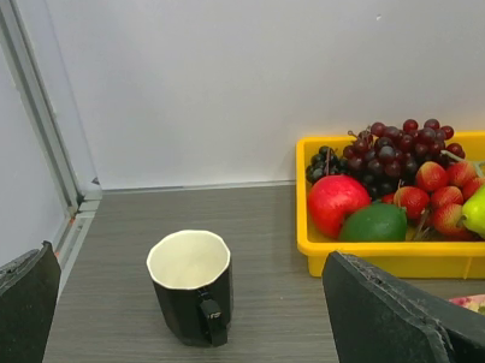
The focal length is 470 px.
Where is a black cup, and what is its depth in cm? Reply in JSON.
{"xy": [188, 265], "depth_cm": 50.9}
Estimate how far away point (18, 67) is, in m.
0.653
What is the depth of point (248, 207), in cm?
69.7
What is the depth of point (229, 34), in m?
0.630
